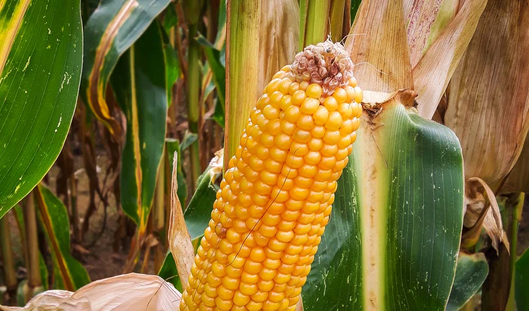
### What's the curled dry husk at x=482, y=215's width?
3.5 centimeters wide.

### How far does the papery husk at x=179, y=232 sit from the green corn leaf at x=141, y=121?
My estimate is 34.1 centimeters.

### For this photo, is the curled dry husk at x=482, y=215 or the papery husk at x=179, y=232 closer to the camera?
The papery husk is in front.

